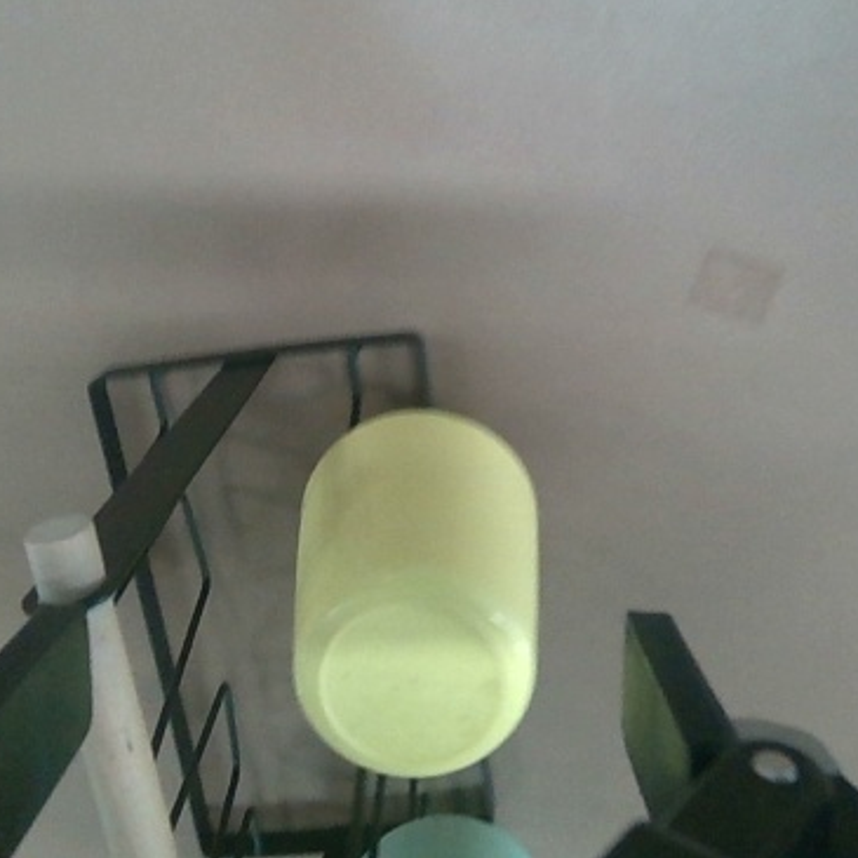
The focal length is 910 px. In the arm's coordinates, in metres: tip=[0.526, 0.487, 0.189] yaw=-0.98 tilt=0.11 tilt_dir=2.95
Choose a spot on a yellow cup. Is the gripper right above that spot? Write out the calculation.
Yellow cup: at (414, 612)
Spot straight below the gripper: (408, 445)
Error right in the picture: about 0.006 m
Error up in the picture: about -0.022 m
Picture right, in the arm's axes = (cos(yaw), sin(yaw)) = (cos(-0.98), sin(-0.98)) = (0.557, -0.830)
Picture up, in the arm's axes = (-sin(yaw), cos(yaw)) = (0.830, 0.557)
Move = error right * picture right + error up * picture up = 0.006 * (0.557, -0.830) + (-0.022) * (0.830, 0.557) = (-0.015, -0.017) m
New position = tip + move = (0.526, 0.487) + (-0.015, -0.017) = (0.511, 0.470) m
Distance to move = sqrt((-0.015)^2 + (-0.017)^2) = 0.023 m
Lined up (within 0.02 m)? 0.023 >= 0.02, so no
